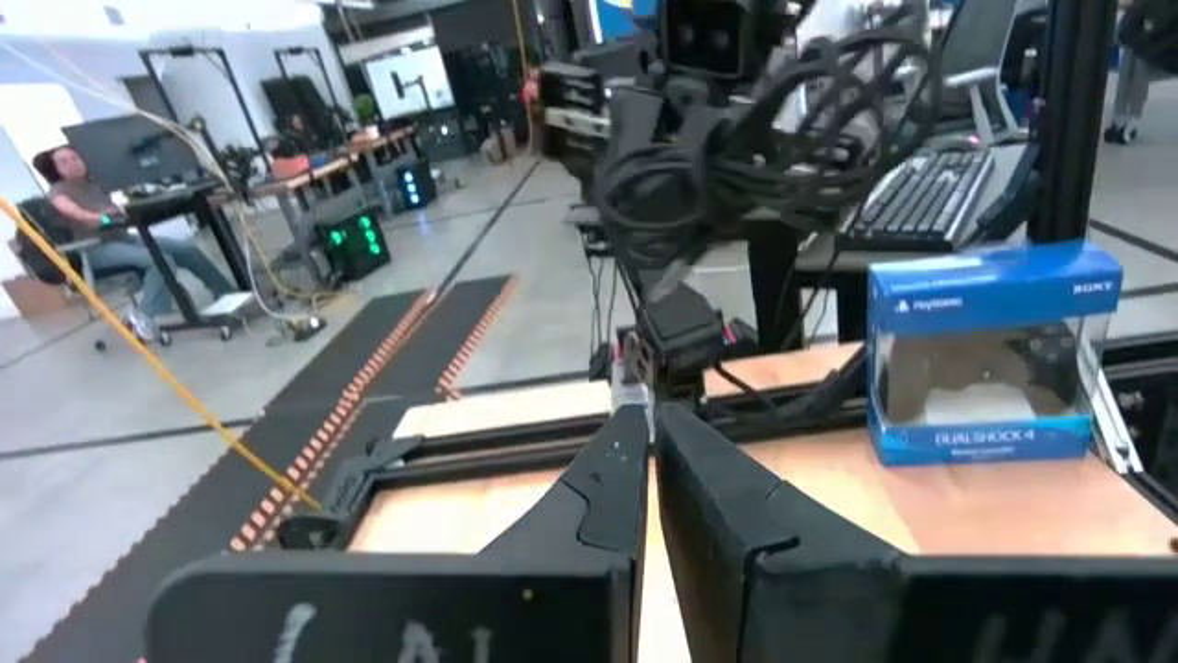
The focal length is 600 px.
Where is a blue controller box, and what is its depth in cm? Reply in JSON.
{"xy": [987, 319], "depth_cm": 48.1}
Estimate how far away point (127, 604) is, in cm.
182.8
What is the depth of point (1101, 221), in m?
2.865
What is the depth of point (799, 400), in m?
0.639
